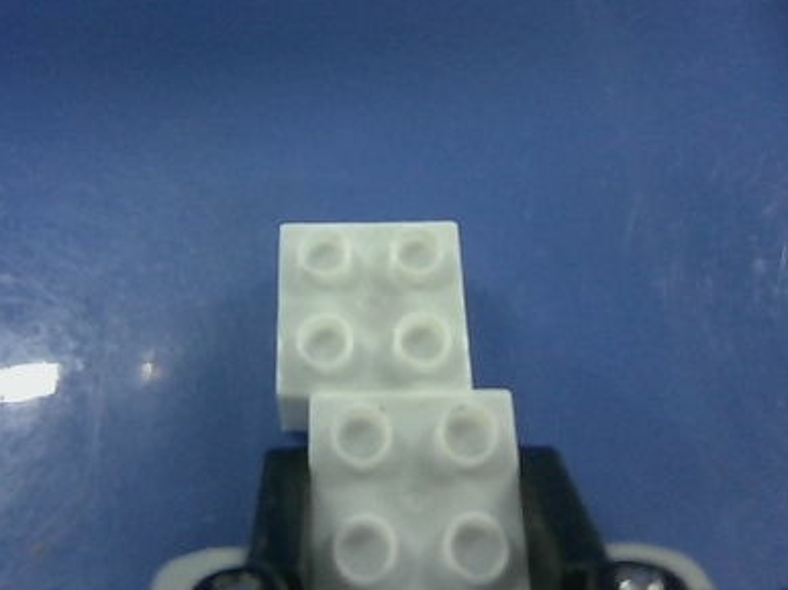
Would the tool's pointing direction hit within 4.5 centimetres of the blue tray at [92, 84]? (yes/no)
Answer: no
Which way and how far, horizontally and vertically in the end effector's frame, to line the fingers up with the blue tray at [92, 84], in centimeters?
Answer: left by 6.7 centimetres / up by 7.0 centimetres
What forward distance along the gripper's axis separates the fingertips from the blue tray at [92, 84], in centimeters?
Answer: approx. 5.9 centimetres
